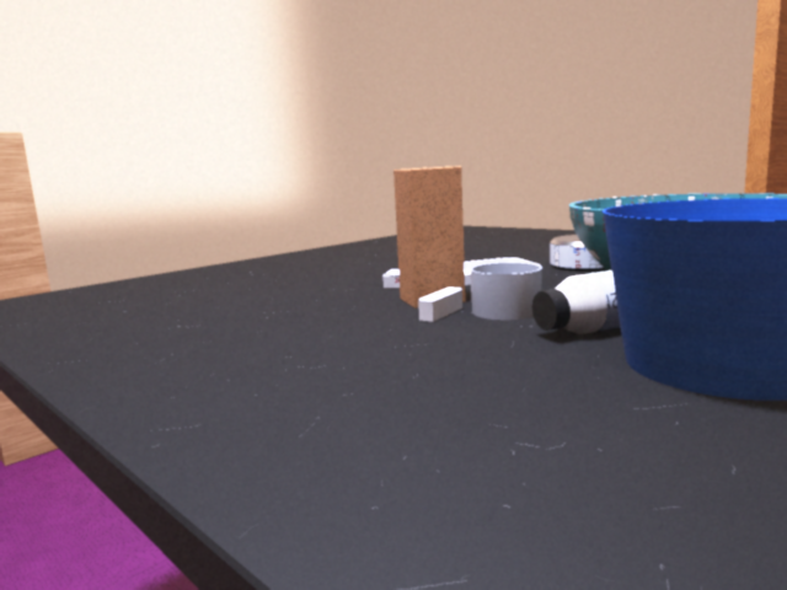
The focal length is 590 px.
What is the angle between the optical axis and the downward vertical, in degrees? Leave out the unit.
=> 78
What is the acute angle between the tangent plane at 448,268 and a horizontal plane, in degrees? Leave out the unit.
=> 90
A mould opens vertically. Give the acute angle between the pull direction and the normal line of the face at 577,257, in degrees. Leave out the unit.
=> 90
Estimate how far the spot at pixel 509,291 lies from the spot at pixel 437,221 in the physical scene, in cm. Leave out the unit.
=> 10.4
